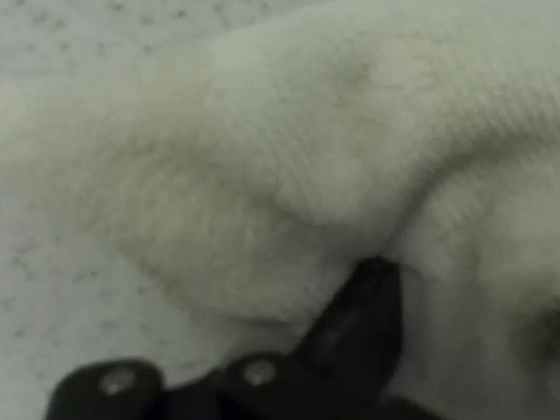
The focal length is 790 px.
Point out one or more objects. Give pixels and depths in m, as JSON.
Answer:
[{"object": "towel", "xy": [474, 92], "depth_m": 0.126}]

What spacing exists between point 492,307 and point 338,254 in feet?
0.100

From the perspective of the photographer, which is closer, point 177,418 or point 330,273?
point 177,418

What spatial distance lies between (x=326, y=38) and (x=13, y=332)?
87mm

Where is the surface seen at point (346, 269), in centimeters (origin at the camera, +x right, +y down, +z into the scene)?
(1.2, 1.1, 14.6)

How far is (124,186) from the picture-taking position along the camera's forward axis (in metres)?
0.140

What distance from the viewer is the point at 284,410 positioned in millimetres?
110

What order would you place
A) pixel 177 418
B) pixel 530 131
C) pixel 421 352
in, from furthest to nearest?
pixel 421 352 > pixel 530 131 > pixel 177 418

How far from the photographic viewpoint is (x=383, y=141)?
131mm

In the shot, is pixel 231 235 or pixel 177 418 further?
pixel 231 235

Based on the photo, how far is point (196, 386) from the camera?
0.367 feet

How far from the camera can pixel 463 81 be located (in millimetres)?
127

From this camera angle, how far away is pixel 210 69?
0.437ft

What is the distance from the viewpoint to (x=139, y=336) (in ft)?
0.553

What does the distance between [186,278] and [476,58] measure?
2.51 inches

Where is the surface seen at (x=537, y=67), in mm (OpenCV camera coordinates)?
(42, -24, 125)

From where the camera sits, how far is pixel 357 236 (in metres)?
0.140

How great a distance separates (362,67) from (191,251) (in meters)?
0.044
